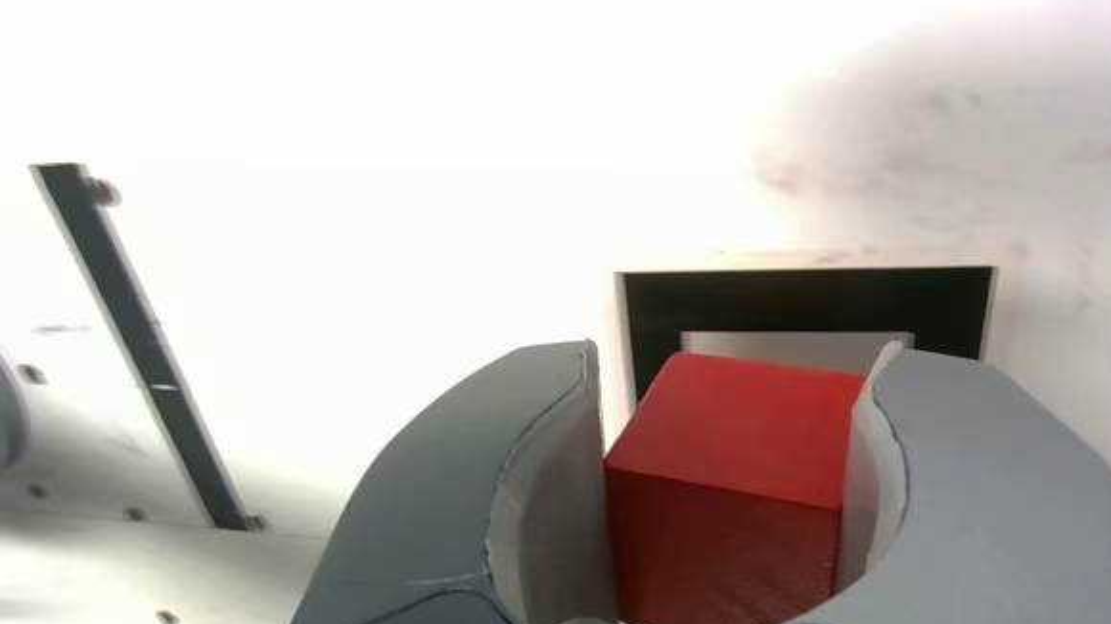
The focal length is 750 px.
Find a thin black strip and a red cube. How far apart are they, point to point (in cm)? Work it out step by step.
Thin black strip: at (90, 238), depth ≈ 25.0 cm
Red cube: at (748, 544), depth ≈ 11.8 cm
Difference in the image plane ≈ 21.3 cm
Depth difference = 25.0 - 11.8 = 13.2 cm
Distance = √(difference in the image plane² + depth difference²) = √(21.3² + 13.2²) = 25.1 cm
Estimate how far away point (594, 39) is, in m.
0.181
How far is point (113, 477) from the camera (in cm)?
31.3
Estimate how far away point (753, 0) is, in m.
0.169
